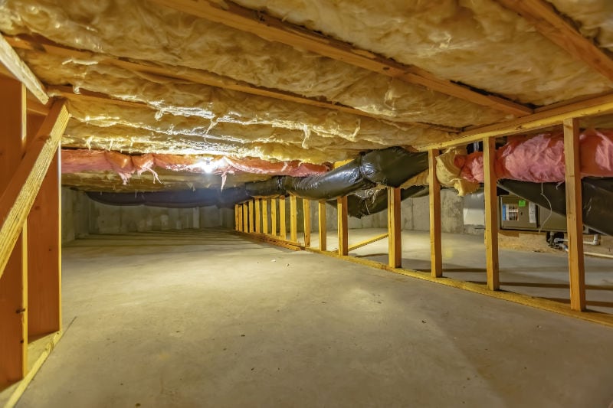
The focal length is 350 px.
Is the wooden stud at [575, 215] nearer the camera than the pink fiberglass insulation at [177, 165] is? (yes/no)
yes
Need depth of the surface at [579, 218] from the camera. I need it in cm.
223.7 cm
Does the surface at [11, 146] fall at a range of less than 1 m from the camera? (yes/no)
no
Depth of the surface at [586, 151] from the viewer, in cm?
221.0 cm
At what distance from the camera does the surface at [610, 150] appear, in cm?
211.7 cm
